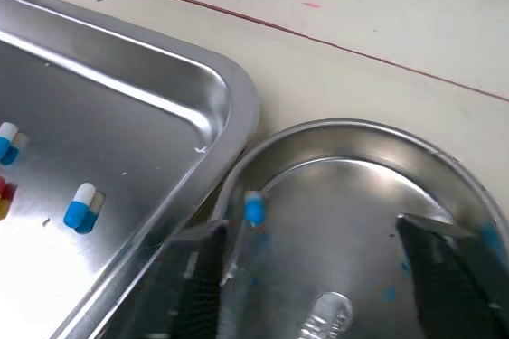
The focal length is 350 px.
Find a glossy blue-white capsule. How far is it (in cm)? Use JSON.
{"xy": [77, 210], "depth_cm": 15.4}
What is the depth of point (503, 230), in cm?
12.2
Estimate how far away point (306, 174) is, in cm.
15.7
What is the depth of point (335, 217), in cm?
15.0
